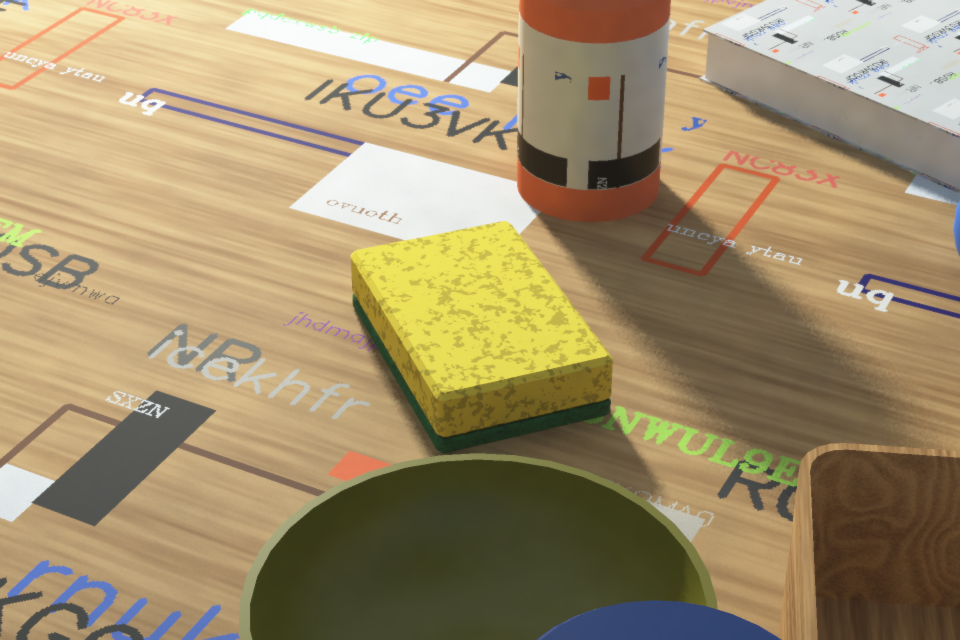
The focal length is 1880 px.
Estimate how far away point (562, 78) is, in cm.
73.0
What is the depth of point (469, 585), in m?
0.573
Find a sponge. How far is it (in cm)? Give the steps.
Pixel: (479, 336)
Edge pixels: (382, 356), (576, 310)
Size in pixels = sqrt((576 - 382)^2 + (356 - 310)^2) = 199 px
True size ≈ 7.2 cm
Distance from the camera = focal length * true size / size in pixels = 1880 * 7.2 / 199 = 68.0 cm
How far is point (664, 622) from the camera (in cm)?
39.3
